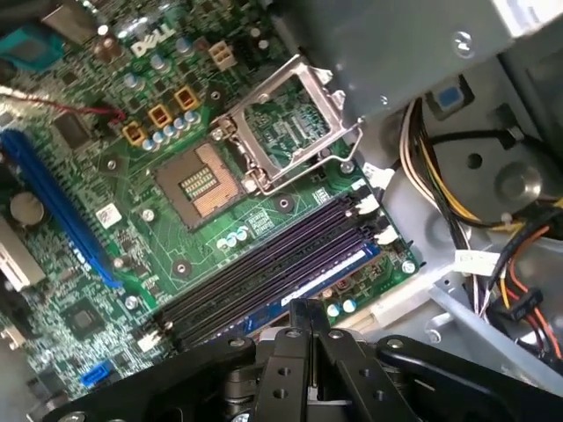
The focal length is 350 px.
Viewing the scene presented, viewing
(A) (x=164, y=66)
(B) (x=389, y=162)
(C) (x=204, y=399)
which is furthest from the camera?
(B) (x=389, y=162)

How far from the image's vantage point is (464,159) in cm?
21.5

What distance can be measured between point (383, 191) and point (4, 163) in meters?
0.225

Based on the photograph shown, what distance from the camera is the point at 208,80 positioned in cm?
20.2

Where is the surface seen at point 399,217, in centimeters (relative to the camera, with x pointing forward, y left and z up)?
(22.0, -7.4, -0.2)

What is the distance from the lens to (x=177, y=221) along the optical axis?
0.212 m

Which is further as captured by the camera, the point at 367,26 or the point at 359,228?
the point at 359,228

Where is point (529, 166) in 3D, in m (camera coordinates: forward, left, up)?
(0.216, -0.155, 0.031)

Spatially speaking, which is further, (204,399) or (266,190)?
(266,190)

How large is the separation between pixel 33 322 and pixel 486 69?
323 mm

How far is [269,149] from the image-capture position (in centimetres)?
20.6

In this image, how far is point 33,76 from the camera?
0.664ft

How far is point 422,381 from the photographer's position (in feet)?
0.326

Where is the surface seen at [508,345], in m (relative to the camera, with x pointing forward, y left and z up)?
(0.139, -0.092, -0.053)

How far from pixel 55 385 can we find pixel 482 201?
0.295 metres

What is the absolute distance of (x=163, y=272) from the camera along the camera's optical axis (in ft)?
0.706

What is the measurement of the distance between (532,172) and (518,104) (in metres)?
0.044

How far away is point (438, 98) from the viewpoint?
21.1cm

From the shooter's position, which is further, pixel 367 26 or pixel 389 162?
pixel 389 162

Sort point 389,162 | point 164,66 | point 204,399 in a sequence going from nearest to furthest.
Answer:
1. point 204,399
2. point 164,66
3. point 389,162

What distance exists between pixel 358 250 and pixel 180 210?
0.107 m

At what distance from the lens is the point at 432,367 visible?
0.318ft

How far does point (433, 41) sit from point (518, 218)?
0.144 metres
